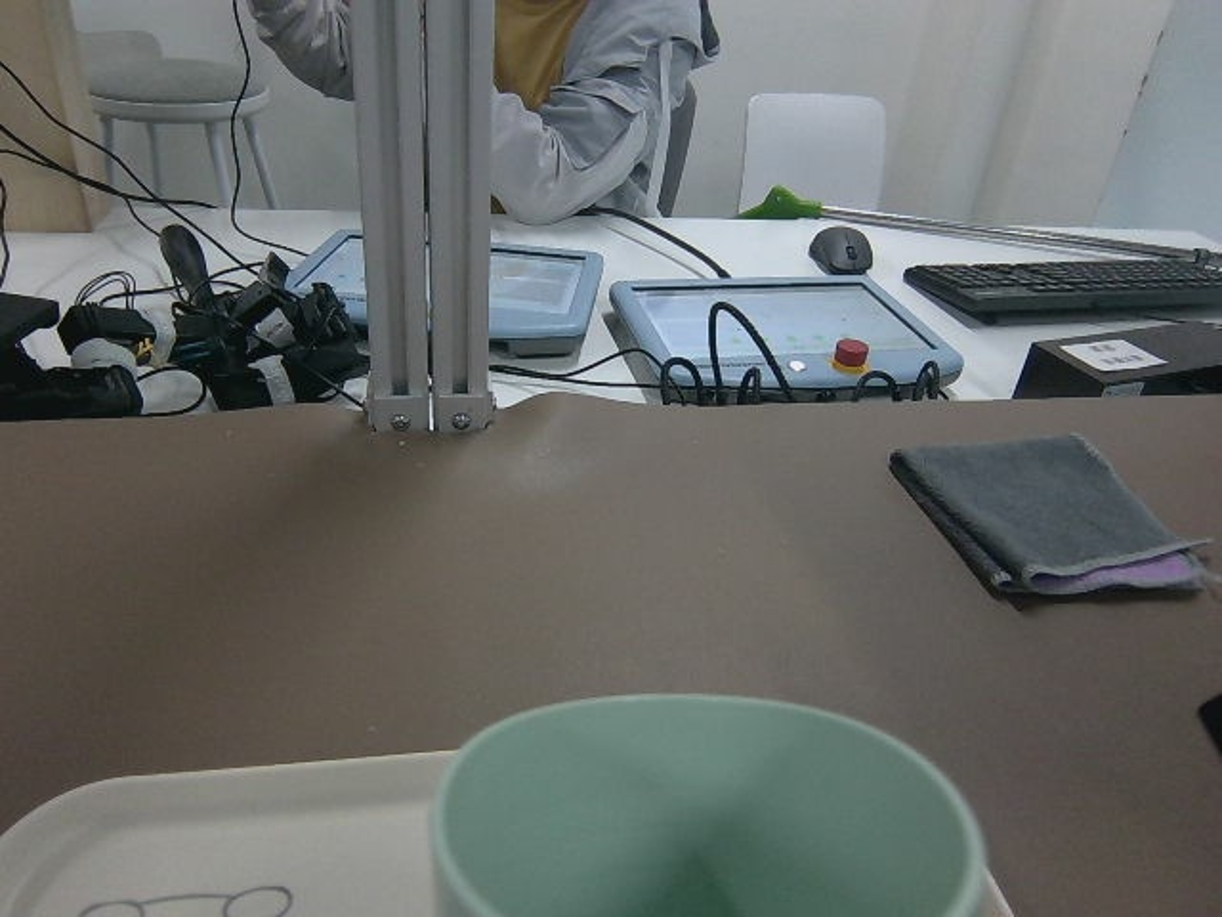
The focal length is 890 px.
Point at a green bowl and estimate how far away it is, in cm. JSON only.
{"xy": [655, 803], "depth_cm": 18.4}
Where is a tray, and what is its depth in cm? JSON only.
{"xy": [325, 839], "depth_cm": 29.0}
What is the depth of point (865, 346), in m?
0.80
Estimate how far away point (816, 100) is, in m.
1.94
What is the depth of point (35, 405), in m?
0.54
